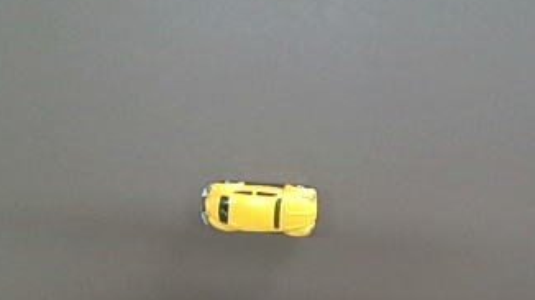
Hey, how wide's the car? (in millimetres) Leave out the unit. 45
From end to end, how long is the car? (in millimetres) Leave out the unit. 109
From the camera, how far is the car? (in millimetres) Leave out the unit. 586
